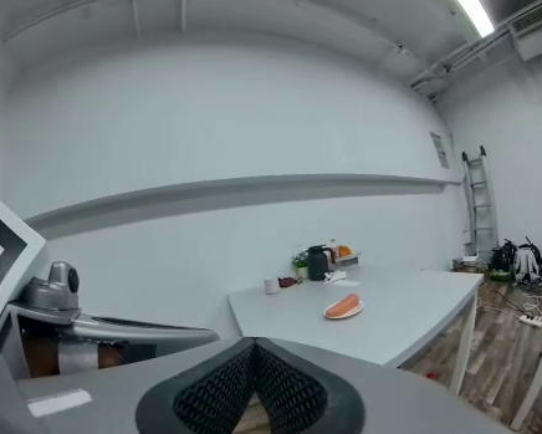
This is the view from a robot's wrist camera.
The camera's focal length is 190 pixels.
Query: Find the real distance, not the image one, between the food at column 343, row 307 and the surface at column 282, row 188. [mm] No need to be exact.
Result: 987
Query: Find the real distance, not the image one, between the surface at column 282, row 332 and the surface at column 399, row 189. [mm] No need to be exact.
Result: 2008
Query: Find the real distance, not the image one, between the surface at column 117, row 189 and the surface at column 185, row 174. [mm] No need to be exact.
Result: 438
